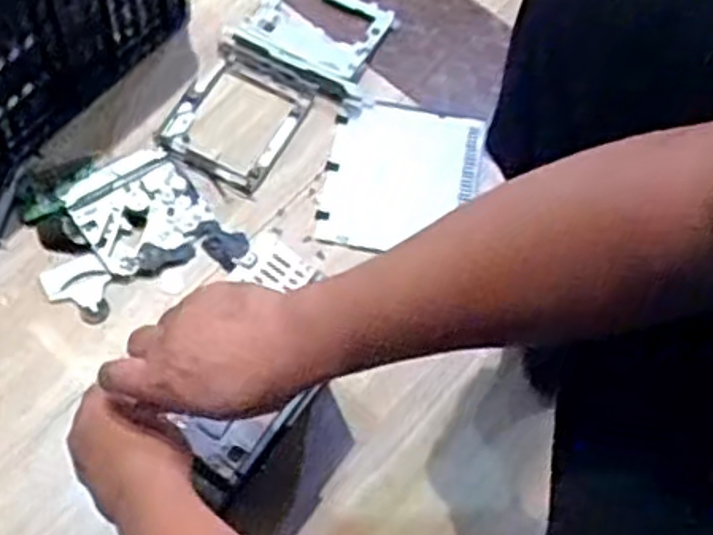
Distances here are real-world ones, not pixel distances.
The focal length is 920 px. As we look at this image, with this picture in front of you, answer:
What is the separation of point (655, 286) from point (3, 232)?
69.8 centimetres

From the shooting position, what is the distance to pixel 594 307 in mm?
475

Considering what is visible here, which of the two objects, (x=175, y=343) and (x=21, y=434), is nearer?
(x=175, y=343)

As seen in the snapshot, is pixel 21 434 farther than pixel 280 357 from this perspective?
Yes

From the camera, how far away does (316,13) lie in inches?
44.12

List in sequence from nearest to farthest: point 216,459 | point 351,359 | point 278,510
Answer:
point 351,359 < point 216,459 < point 278,510

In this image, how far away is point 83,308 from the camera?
0.917m

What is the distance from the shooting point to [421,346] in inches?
20.35

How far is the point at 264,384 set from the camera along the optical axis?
0.527 m

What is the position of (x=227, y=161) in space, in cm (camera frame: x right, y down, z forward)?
(-14.2, -11.6, 101.6)

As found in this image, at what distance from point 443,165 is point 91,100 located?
0.397 m

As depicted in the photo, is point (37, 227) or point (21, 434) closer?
point (21, 434)

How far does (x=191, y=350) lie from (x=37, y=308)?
43.3 centimetres

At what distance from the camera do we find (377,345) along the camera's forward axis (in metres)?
0.517

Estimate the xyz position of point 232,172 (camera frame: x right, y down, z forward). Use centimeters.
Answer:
(-13.7, -10.3, 101.0)

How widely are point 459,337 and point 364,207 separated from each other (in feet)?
1.706

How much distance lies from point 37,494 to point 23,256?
252 millimetres

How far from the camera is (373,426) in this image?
0.889 m

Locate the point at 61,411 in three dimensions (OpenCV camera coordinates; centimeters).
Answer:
(-28.8, 14.0, 86.1)

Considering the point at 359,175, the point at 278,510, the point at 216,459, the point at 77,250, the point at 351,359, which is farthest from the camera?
the point at 359,175

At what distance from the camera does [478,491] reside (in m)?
0.886

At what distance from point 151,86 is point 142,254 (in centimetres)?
23.0

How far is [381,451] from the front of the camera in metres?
0.881
